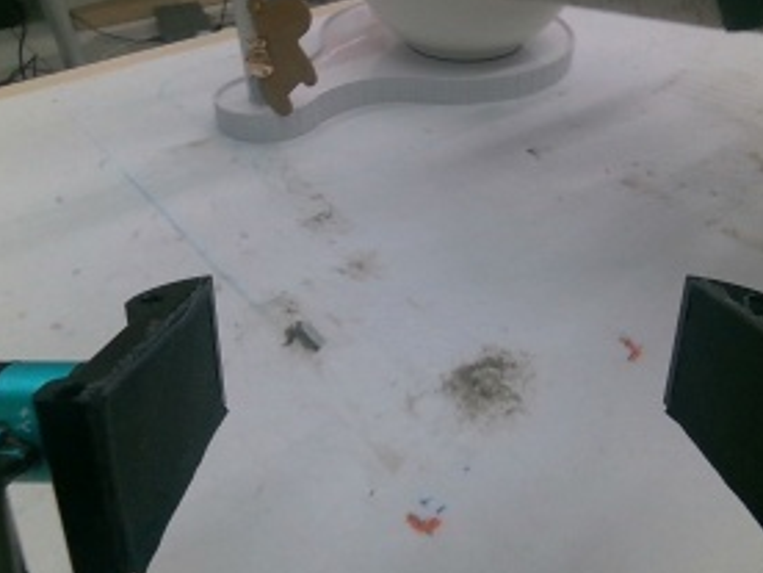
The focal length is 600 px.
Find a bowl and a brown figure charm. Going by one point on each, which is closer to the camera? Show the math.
Bowl: pixel (457, 6), depth ≈ 32.5 cm
Brown figure charm: pixel (277, 42), depth ≈ 29.1 cm
Depths: 29.1 < 32.5
Closer to the camera: brown figure charm
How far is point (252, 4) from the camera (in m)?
0.283
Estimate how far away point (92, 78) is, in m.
0.384
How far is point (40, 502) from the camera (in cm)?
16.9
